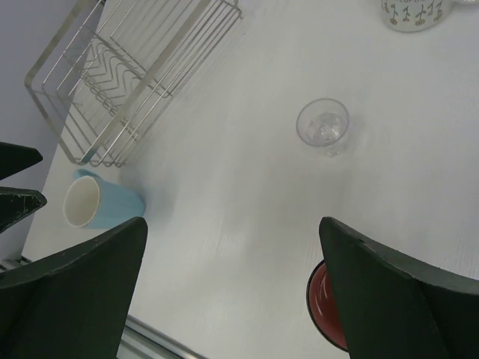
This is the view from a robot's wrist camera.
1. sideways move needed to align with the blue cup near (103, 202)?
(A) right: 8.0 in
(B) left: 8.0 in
(B) left: 8.0 in
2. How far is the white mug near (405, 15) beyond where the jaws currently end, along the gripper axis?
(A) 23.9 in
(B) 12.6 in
(B) 12.6 in
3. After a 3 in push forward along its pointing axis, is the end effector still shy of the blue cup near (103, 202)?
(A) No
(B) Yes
(B) Yes
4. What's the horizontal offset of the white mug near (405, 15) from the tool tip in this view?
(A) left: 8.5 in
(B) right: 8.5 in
(B) right: 8.5 in
